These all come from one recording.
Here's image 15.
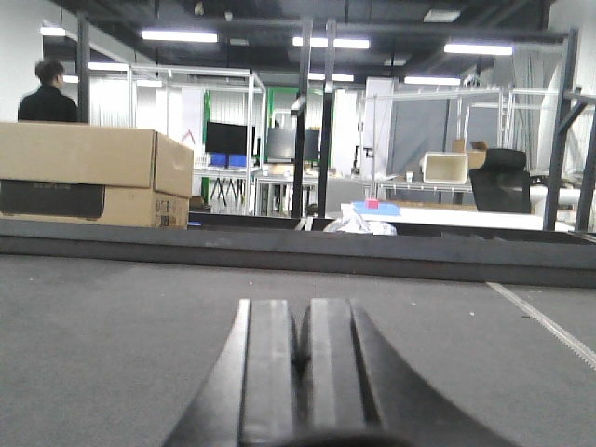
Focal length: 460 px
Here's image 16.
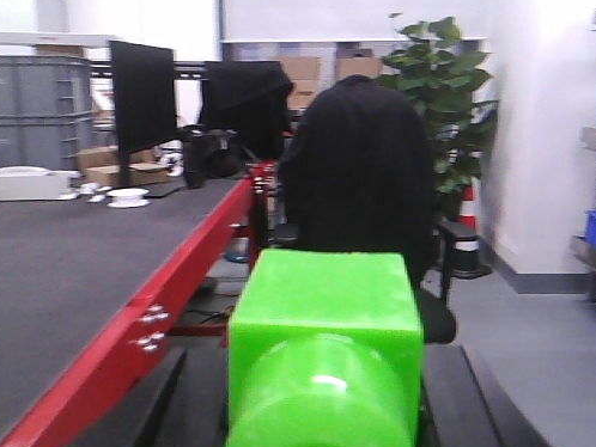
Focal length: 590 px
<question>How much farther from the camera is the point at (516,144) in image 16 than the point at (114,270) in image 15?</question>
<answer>258.2 cm</answer>
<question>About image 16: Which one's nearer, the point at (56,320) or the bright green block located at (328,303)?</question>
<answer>the bright green block located at (328,303)</answer>
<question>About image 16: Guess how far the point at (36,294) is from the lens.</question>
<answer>roughly 91.5 cm</answer>
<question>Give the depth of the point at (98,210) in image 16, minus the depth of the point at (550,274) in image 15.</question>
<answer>53.5 cm</answer>
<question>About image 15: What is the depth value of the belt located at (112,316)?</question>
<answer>roughly 67.7 cm</answer>
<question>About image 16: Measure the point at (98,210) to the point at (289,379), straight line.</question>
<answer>roughly 148.8 cm</answer>
